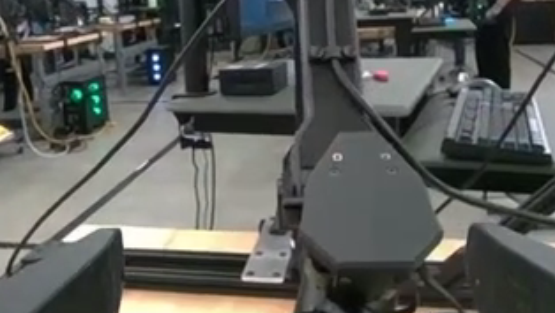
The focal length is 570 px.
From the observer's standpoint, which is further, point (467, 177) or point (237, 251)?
point (467, 177)

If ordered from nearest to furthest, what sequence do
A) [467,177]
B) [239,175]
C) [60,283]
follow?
[60,283]
[467,177]
[239,175]

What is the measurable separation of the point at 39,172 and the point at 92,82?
4.001 feet

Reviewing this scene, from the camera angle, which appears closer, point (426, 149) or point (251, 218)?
point (426, 149)

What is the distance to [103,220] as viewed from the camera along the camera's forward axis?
2.994 meters

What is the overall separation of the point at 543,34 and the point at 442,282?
5873 mm

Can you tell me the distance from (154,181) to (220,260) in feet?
9.512

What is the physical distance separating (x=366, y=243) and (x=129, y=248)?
1.885 feet

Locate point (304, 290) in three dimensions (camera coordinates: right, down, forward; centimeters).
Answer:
(1.4, 7.2, 31.1)

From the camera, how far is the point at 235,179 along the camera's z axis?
337.1 centimetres

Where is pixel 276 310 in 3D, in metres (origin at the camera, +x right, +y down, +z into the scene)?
(-0.002, 0.170, 0.638)

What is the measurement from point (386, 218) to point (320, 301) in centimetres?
6.3

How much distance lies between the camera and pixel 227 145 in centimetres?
400.3

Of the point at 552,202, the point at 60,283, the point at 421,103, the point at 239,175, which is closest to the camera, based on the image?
the point at 60,283

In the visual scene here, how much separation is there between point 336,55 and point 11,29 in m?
4.529

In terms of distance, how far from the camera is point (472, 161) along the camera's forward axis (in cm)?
90.5

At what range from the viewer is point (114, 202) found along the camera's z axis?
3.246 meters

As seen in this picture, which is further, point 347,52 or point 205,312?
point 205,312

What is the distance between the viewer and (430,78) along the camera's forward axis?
3.972 feet

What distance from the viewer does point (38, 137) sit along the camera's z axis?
15.004 feet

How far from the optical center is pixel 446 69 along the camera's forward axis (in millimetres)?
1450

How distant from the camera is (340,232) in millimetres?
260

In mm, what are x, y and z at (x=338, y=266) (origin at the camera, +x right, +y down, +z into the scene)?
(26, 48, 254)
